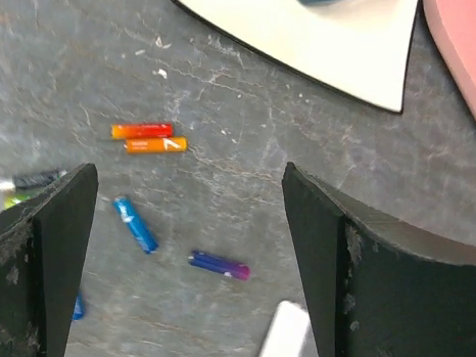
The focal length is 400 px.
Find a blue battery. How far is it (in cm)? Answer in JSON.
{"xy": [122, 203], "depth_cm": 26.6}
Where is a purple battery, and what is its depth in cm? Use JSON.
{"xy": [199, 259], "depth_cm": 27.2}
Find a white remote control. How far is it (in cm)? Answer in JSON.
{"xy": [290, 323], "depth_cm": 28.3}
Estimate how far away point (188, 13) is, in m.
0.295
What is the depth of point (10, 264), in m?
0.080
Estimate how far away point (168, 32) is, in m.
0.312
